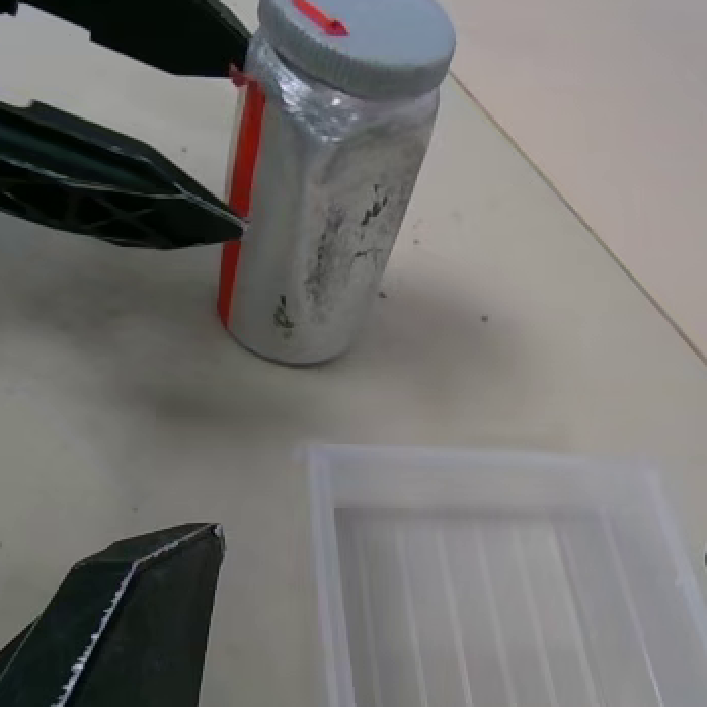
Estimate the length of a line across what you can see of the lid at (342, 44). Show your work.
Physical size ≈ 4.6 cm
Edges: (272, 44), (454, 44)
Size in the image = 454 - 272 = 182 px
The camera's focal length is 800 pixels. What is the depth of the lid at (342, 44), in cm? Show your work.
Distance from the camera = focal length * physical size / size in the image = 800 * 4.6 / 182 = 20.2 cm
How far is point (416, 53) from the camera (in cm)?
19.5
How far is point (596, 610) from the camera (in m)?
0.249
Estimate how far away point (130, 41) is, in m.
0.230
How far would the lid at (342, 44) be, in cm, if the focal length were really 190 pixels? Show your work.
Distance from the camera = focal length * physical size / size in the image = 190 * 4.6 / 182 = 4.8 cm
